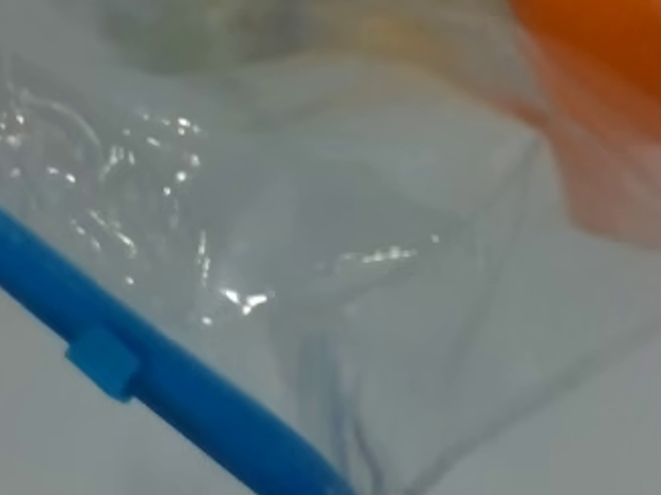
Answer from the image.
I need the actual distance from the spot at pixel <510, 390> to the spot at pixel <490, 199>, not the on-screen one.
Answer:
The distance is about 1.6 inches.
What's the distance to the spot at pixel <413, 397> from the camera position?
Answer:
It's roughly 9.9 inches from the lens.
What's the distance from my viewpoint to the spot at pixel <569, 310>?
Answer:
I'd say 9.7 inches.
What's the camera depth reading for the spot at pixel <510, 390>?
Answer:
About 9.8 inches.
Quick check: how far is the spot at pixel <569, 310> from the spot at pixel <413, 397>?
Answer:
Around 1.4 inches, point to point.
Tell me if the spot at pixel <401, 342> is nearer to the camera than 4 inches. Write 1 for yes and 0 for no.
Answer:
0
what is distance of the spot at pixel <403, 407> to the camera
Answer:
10.0 inches, roughly.
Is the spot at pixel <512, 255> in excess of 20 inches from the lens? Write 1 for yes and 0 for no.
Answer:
0
